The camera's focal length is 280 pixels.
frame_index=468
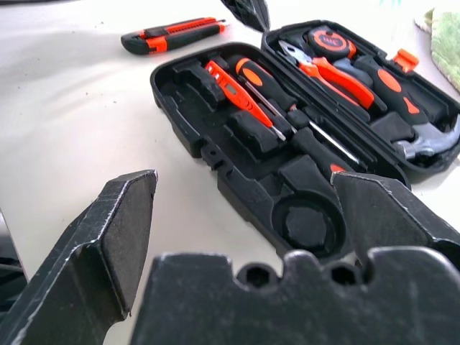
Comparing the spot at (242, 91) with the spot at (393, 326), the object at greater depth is the spot at (242, 91).
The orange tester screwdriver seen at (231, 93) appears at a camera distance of 27.5 centimeters.
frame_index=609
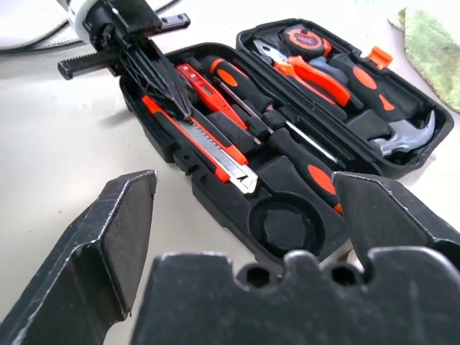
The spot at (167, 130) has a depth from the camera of 23.6 centimeters.
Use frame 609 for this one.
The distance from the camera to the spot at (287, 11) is 41.0 centimeters.
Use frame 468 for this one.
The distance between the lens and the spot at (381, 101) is 29.1 centimeters.
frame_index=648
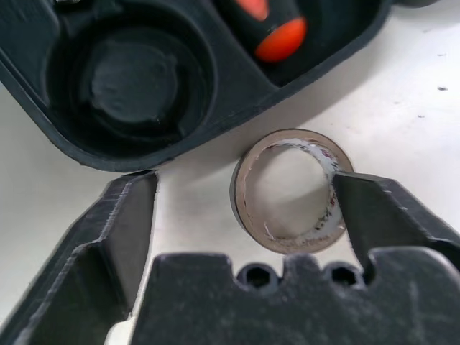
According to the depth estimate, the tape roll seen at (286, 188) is 12.2 centimeters from the camera.
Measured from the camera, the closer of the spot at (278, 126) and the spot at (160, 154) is the spot at (160, 154).
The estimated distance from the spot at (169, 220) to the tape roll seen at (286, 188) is 5.1 centimeters.
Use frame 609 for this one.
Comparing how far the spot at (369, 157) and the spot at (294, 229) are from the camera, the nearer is the spot at (294, 229).
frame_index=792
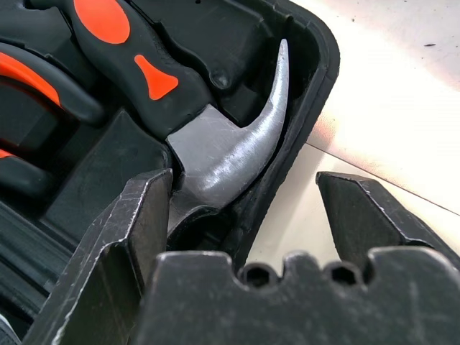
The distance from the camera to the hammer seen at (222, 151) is 11.0 centimeters.
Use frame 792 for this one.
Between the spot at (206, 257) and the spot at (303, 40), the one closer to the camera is the spot at (206, 257).
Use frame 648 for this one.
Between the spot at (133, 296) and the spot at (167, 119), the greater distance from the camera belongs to the spot at (167, 119).
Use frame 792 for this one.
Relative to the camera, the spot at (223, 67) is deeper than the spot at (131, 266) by 5.8 centimeters.
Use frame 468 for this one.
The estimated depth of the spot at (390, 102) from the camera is 29.5 centimeters.
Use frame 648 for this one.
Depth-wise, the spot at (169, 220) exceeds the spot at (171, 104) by 2.2 centimeters.
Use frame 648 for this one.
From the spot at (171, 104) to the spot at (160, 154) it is 1.8 centimeters.
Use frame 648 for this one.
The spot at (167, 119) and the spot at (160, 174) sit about 2.8 centimeters from each other.
